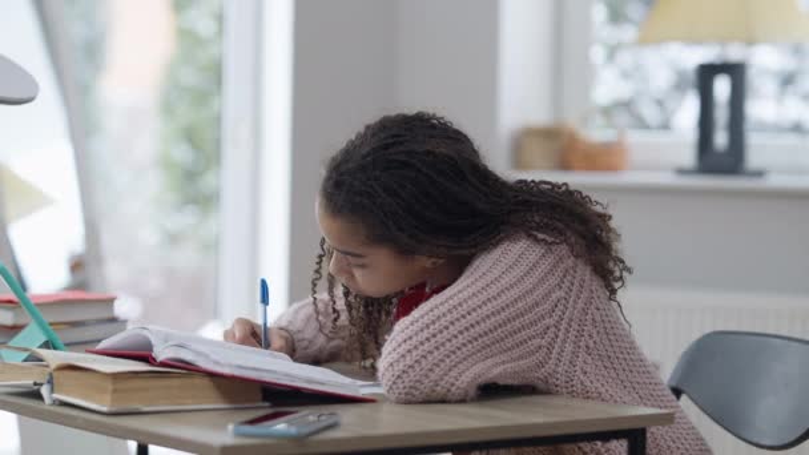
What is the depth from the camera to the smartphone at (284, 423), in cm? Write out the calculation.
Opposite edges: (230, 425), (338, 425)
Real span across the view ≈ 13.7 cm
Apparent span = 338 − 230 = 108 px
Focal length ≈ 2040 px
Distance = focal length × real span ÷ apparent span = 2040 × 13.7 ÷ 108 = 258.8 cm
